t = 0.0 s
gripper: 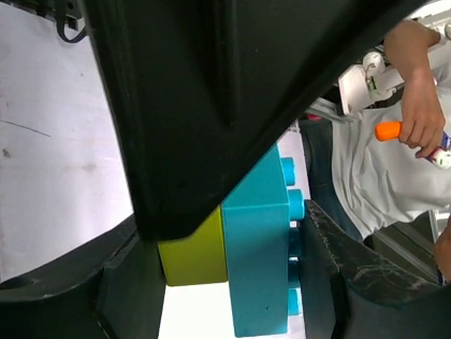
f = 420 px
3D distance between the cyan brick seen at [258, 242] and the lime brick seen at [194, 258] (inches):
0.8
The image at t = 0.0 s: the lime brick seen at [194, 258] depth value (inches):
5.0
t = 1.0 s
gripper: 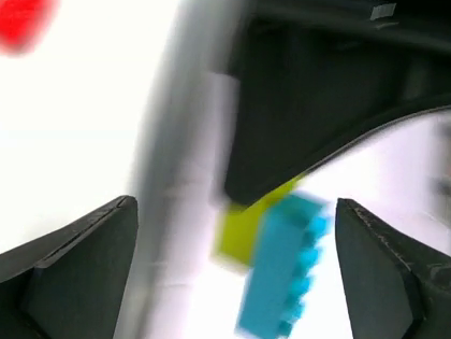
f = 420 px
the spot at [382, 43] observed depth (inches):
5.3
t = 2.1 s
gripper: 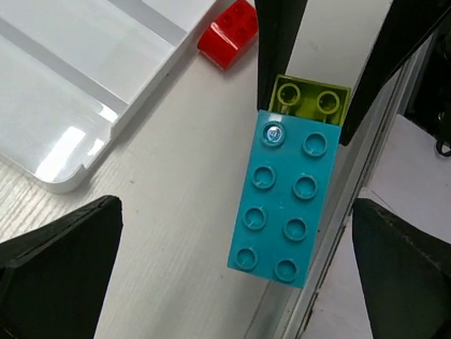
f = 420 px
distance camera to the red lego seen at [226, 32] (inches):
13.7
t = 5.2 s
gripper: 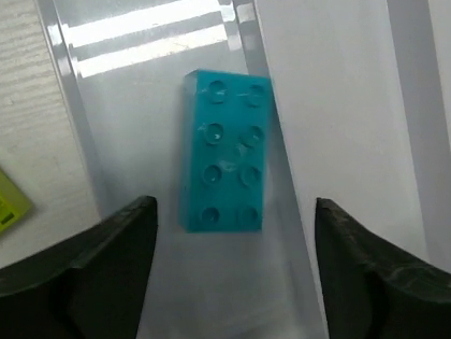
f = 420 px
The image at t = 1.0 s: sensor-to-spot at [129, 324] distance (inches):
13.9
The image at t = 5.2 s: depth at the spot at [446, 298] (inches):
2.3
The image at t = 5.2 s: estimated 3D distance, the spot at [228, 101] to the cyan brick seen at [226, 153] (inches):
0.8
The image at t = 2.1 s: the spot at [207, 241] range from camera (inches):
13.2
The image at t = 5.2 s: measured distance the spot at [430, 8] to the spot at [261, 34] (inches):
3.7
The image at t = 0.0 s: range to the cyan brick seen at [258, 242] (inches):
4.8
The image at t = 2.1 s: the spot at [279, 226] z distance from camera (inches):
6.3
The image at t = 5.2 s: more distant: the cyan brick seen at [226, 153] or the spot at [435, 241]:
spot at [435, 241]
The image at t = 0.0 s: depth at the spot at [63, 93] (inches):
13.7
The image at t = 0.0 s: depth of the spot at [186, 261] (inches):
5.0
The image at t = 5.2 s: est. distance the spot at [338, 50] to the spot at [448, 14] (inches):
2.7
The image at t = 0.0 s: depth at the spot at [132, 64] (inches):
3.1
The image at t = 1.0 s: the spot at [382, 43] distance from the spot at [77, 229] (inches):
4.3
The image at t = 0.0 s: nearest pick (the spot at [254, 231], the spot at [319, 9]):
spot at [319, 9]
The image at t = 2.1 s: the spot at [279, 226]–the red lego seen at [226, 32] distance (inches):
9.1
